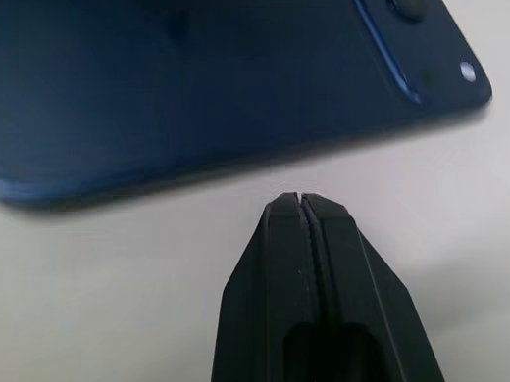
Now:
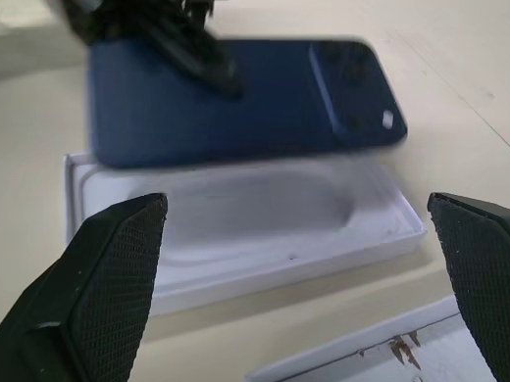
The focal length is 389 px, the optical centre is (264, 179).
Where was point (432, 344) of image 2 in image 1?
out of view
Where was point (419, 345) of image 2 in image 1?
out of view
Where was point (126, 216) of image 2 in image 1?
on the gripper
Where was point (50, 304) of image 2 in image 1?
on the gripper
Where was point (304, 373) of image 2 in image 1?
out of view
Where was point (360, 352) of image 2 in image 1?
out of view
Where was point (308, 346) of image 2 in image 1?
out of view
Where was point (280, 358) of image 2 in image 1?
out of view
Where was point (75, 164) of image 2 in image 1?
out of view
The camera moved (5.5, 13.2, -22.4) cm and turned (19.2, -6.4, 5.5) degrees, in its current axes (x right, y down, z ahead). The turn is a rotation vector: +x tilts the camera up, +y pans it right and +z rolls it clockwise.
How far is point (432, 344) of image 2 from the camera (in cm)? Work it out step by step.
Same point in image 1: out of view, so can't triangulate
Depth ≈ 18.5 cm
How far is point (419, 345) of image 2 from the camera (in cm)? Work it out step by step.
Same point in image 1: out of view, so can't triangulate
Depth ≈ 18.4 cm
